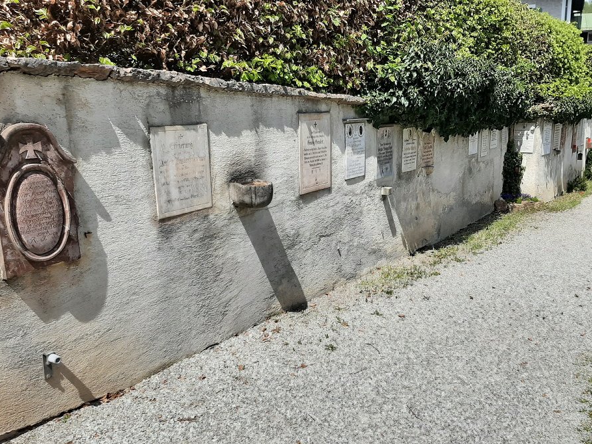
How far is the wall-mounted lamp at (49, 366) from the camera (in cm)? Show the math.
Opposite edges: (48, 352), (48, 379)
Real size ≈ 18.6 cm
Size in pixels = 379 - 352 = 27 px
Focal length ≈ 520 px
Distance from the camera = focal length * real size / size in pixels = 520 * 18.6 / 27 = 358.2 cm
